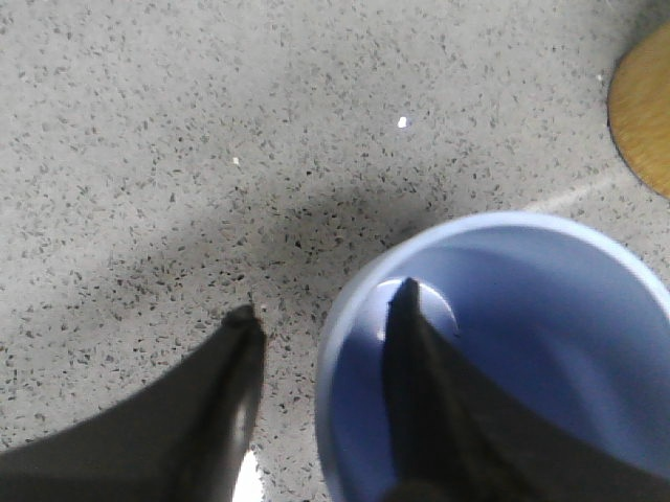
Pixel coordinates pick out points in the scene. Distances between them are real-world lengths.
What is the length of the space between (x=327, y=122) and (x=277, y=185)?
3.4 cm

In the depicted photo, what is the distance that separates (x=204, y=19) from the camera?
0.217 m

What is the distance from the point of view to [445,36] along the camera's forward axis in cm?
22.4

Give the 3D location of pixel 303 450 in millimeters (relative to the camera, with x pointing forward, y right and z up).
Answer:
(197, -13, -85)

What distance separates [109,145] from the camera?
0.681 ft

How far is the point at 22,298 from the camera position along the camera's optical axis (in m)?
0.197

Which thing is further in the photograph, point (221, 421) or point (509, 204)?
point (509, 204)

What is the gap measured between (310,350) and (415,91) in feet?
0.383

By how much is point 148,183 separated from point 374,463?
0.137 m

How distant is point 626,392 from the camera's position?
0.392 ft

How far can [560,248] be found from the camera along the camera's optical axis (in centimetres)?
11.4

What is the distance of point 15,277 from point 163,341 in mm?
62

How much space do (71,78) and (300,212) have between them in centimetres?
10.8

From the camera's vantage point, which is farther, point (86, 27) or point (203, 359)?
point (86, 27)

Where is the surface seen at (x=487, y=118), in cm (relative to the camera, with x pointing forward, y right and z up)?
(22.0, 6.5, 4.7)

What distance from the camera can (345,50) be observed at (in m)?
0.220

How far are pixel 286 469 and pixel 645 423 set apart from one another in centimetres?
12.9

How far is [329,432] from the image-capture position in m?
0.099

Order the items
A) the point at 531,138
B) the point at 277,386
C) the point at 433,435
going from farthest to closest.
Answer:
the point at 531,138, the point at 277,386, the point at 433,435

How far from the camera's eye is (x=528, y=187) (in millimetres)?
217

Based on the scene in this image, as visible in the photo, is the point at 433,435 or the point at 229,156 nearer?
the point at 433,435

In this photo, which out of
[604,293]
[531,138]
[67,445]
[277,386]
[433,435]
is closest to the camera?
[67,445]

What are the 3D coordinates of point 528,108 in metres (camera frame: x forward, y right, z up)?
(0.222, 0.083, 0.051)
